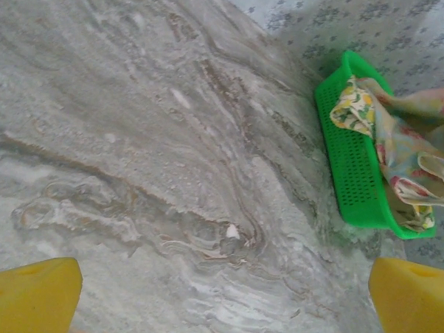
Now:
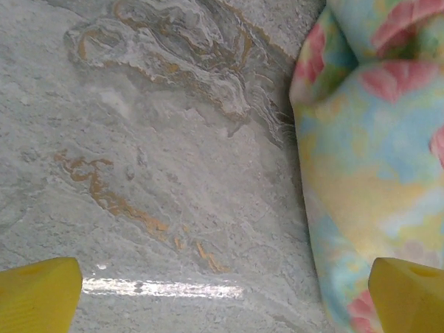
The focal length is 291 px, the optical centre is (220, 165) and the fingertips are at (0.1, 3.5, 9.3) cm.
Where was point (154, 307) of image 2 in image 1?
out of view
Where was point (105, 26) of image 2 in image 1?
[39, 203]
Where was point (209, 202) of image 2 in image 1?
[121, 308]
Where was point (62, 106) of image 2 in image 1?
[8, 259]
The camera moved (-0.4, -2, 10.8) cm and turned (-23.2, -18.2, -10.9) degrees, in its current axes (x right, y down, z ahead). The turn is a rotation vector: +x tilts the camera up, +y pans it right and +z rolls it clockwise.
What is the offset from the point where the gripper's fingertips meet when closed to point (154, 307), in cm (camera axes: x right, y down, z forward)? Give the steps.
In image 1: out of view, so can't triangulate
Depth: about 17.3 cm
Right of the camera: about -4.0 cm
Down from the camera: about 8.6 cm
From the fingertips = (right, down, depth) - fingertips = (-4.0, 8.6, 17.3) - (0.1, 3.5, 9.3) = (-4.1, 5.1, 8.0) cm
Between the fingers? no
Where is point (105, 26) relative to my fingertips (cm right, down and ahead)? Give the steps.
In image 1: (39, 203)
Lens distortion: too large to triangulate
Depth: about 14.3 cm
Right of the camera: about -5.8 cm
Down from the camera: about -6.9 cm
From the fingertips = (right, down, depth) - fingertips = (-5.8, -6.9, 14.3) - (0.1, 3.5, 9.3) = (-5.9, -10.4, 5.0) cm
Between the fingers? no
